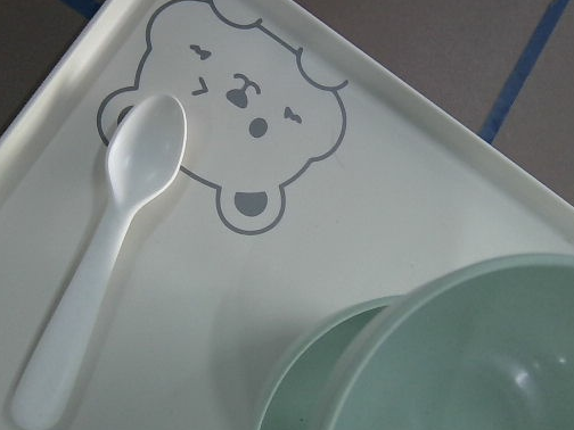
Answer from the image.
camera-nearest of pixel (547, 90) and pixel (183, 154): pixel (183, 154)
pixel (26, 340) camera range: 23.2 centimeters
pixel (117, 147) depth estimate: 23.9 centimeters
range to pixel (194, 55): 25.8 centimeters
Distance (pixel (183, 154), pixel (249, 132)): 3.5 centimeters
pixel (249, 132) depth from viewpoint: 26.3 centimeters
